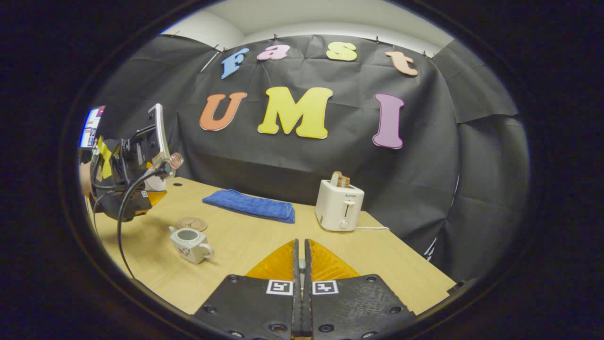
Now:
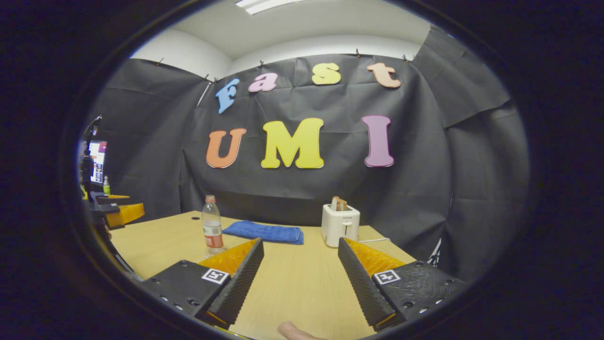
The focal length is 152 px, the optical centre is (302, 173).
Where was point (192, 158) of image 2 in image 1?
[185, 121]
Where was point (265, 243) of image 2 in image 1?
[249, 218]
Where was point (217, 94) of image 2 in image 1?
[223, 61]
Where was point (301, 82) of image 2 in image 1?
[314, 55]
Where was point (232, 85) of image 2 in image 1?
[240, 54]
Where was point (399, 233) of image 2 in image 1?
[398, 224]
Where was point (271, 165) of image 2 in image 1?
[268, 131]
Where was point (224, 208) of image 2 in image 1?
[211, 176]
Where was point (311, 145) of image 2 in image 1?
[316, 113]
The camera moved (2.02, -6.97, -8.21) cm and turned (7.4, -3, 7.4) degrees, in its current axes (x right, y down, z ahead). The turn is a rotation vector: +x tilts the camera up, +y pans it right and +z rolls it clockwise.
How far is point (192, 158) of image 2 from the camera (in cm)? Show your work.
In image 1: (185, 121)
Lens distortion: too large to triangulate
Estimated depth: about 93.6 cm
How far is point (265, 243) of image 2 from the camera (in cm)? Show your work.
In image 1: (249, 218)
Lens distortion: too large to triangulate
Estimated depth: about 54.1 cm
